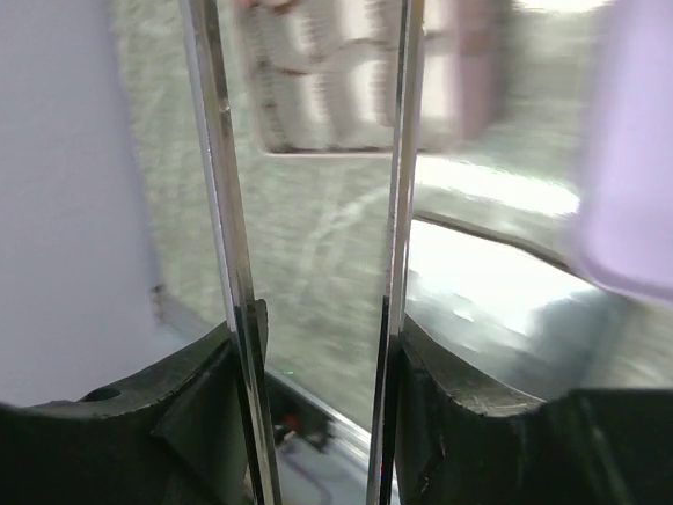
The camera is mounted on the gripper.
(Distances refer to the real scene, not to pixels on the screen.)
direct distance the point at (x=567, y=286)–the point at (x=352, y=441) = 34.4 centimetres
the point at (x=452, y=236) range from camera = 35.7 centimetres
the point at (x=567, y=286) depth (from camera) = 31.2 centimetres
the point at (x=255, y=254) distance from viewpoint = 54.1 centimetres
distance from camera to the point at (x=672, y=480) = 2.9 centimetres
the point at (x=17, y=272) vs the point at (x=206, y=71) nearer = the point at (x=206, y=71)
Distance (the point at (x=452, y=236), the point at (x=17, y=272)) = 56.2 centimetres
distance from camera to the point at (x=352, y=441) = 54.9 centimetres
